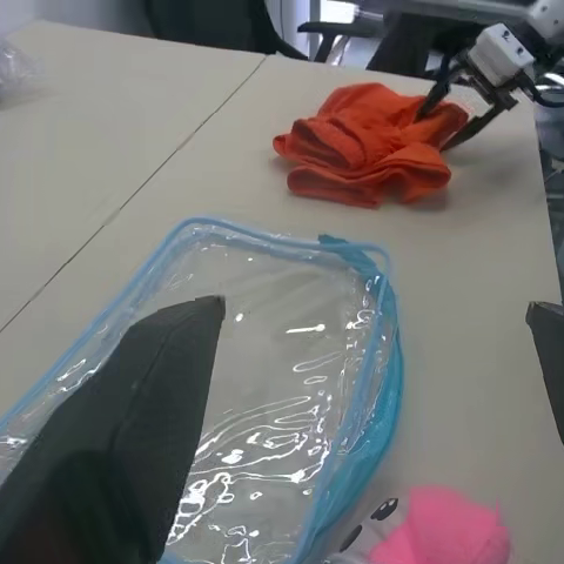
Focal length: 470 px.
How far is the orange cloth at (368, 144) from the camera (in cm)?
47.6
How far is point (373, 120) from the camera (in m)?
0.508
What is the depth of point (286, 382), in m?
0.295
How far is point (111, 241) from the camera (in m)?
0.394
